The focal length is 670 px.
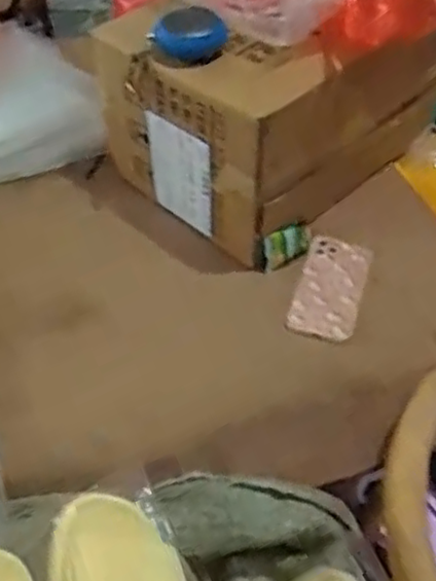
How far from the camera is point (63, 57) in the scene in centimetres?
122.8

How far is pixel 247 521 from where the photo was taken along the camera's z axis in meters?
0.647

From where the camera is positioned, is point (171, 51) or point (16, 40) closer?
point (171, 51)

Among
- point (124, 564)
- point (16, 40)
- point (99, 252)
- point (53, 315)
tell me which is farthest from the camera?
point (16, 40)

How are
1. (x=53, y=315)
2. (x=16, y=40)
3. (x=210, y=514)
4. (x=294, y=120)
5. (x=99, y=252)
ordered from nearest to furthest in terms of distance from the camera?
1. (x=210, y=514)
2. (x=294, y=120)
3. (x=53, y=315)
4. (x=99, y=252)
5. (x=16, y=40)

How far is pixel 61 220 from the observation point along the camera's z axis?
3.012ft

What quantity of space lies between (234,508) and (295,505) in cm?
6.1

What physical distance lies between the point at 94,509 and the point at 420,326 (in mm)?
460

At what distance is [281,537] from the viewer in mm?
652

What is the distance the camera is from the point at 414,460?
65.3 cm

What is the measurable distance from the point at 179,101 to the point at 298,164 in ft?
0.508

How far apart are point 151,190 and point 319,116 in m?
0.259

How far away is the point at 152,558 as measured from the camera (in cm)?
51.5

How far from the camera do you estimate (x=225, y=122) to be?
731 mm

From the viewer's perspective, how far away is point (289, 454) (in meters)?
0.708

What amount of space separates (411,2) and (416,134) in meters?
0.298

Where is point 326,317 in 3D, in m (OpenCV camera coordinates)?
(0.129, 0.031, 0.806)

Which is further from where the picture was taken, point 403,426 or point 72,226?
point 72,226

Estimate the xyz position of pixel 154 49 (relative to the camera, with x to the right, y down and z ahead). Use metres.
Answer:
(-0.072, -0.273, 0.749)

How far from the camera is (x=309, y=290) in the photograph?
0.834 meters

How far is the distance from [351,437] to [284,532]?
12.6 cm

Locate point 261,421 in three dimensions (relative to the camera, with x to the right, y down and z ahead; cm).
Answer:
(4.7, 14.0, 72.9)

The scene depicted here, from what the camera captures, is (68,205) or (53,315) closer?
(53,315)
